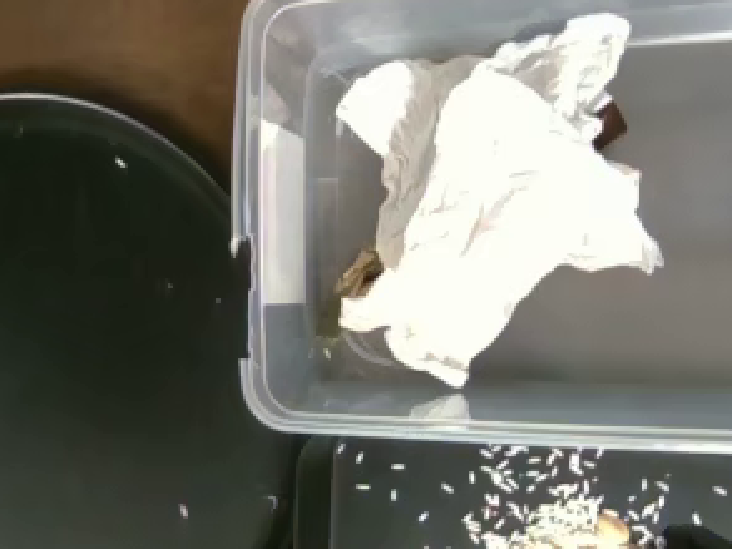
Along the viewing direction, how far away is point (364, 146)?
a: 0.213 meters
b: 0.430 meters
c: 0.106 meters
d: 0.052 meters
b
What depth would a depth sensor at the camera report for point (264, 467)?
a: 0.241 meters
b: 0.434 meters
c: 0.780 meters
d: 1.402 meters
b
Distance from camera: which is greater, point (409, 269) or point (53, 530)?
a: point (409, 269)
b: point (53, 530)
b
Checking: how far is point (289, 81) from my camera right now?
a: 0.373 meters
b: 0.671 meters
a
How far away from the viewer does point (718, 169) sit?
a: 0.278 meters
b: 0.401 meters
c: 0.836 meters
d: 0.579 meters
b
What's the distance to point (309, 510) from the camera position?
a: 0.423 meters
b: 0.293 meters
a
